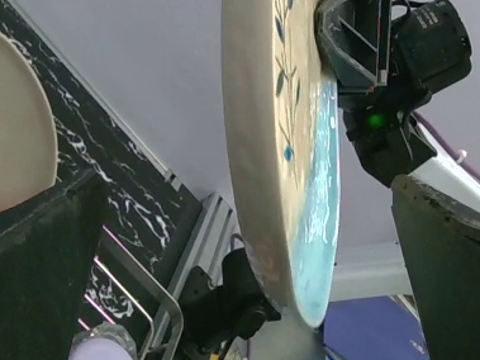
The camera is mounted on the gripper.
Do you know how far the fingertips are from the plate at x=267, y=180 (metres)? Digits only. 0.019
